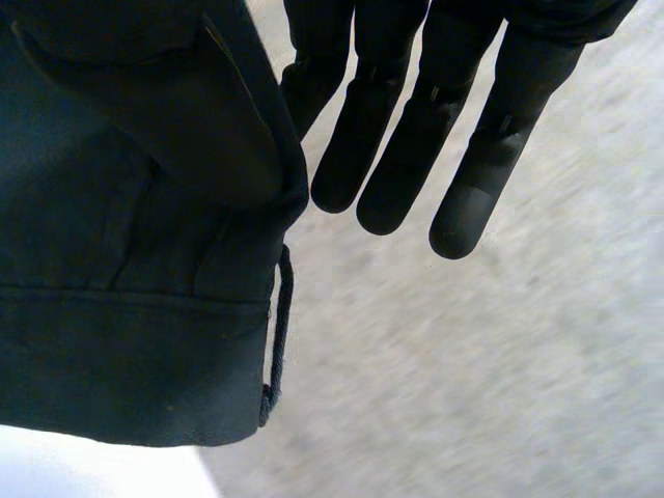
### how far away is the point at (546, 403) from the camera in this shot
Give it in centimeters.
Its depth is about 59.2 cm.

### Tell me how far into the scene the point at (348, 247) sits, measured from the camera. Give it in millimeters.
668 mm or so.

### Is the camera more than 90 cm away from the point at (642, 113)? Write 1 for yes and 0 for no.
0

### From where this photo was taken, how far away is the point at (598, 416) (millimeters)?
About 579 mm.

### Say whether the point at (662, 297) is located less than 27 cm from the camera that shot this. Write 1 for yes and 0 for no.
0

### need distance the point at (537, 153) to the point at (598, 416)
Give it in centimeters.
Around 39.9 cm.

